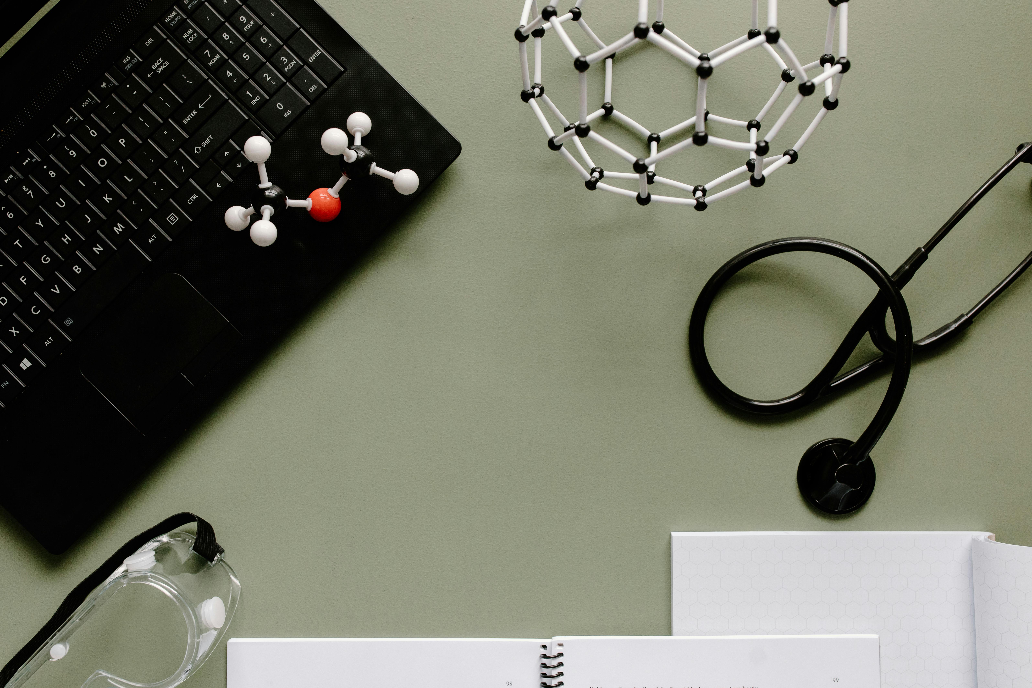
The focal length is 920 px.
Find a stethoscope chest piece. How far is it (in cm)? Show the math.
Pixel: (835, 478)
Opposite edges: (803, 454), (867, 499)
Apparent size = √((867 - 803)² + (499 - 454)²) = 78 px
Actual size ≈ 5.3 cm
Depth = focal length × actual size / apparent size = 920 × 5.3 / 78 = 62.5 cm
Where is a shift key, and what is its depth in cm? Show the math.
Pixel: (214, 133)
Opposite edges: (190, 156), (238, 110)
Apparent size = √((238 - 190)² + (156 - 110)²) = 66 px
Actual size ≈ 4.3 cm
Depth = focal length × actual size / apparent size = 920 × 4.3 / 66 = 59.9 cm
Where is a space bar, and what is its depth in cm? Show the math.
Pixel: (99, 291)
Opposite edges: (61, 328), (139, 253)
Apparent size = √((139 - 61)² + (328 - 253)²) = 108 px
Actual size ≈ 7.0 cm
Depth = focal length × actual size / apparent size = 920 × 7.0 / 108 = 59.6 cm
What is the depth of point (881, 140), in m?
0.623
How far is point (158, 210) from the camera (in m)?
0.589
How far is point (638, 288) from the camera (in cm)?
62.4
